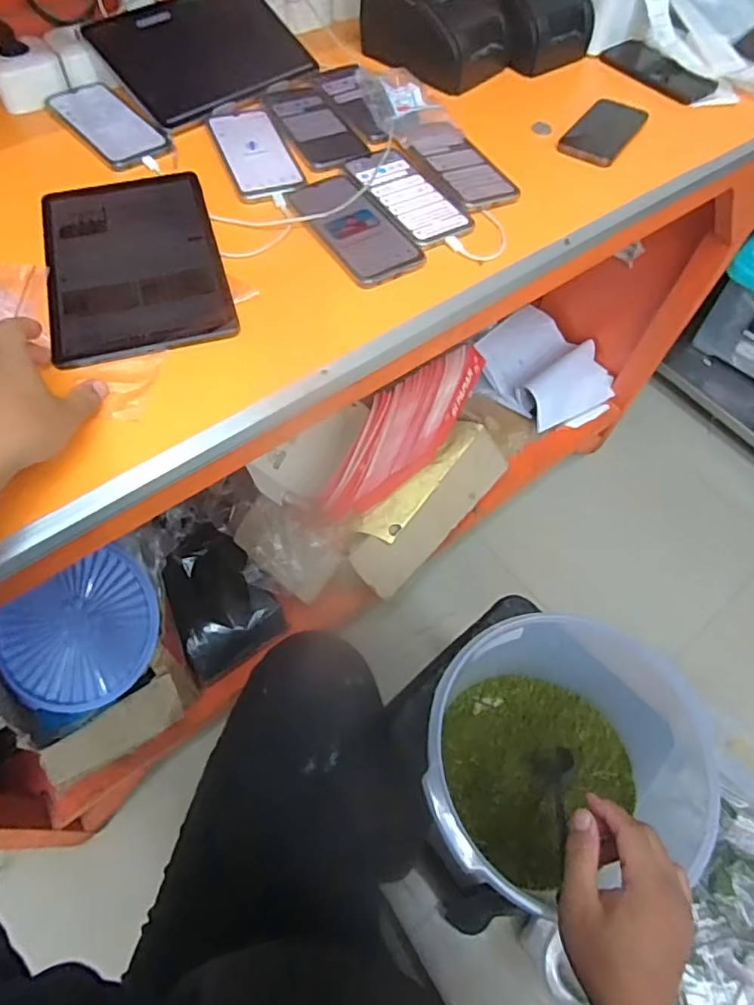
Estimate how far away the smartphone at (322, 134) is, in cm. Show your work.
Edges: (277, 91), (342, 166)
Real span parallel to the image plane ~ 12.3 cm
Span in the image = sqrt((342 - 277)**2 + (166 - 91)**2) = 99 px
Focal length ~ 570 px
Distance = focal length * real span / span in the image = 570 * 12.3 / 99 = 70.8 cm
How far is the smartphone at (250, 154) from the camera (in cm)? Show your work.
Edges: (233, 113), (274, 196)
Real span parallel to the image plane ~ 10.9 cm
Span in the image = sqrt((274 - 233)**2 + (196 - 113)**2) = 93 px
Distance = focal length * real span / span in the image = 570 * 10.9 / 93 = 66.8 cm
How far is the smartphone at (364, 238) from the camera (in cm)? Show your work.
Edges: (312, 184), (396, 277)
Real span parallel to the image plane ~ 13.4 cm
Span in the image = sqrt((396 - 312)**2 + (277 - 184)**2) = 125 px
Distance = focal length * real span / span in the image = 570 * 13.4 / 125 = 61.1 cm
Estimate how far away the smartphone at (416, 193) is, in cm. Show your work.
Edges: (372, 154), (454, 236)
Real span parallel to the image plane ~ 13.1 cm
Span in the image = sqrt((454 - 372)**2 + (236 - 154)**2) = 116 px
Distance = focal length * real span / span in the image = 570 * 13.1 / 116 = 64.4 cm
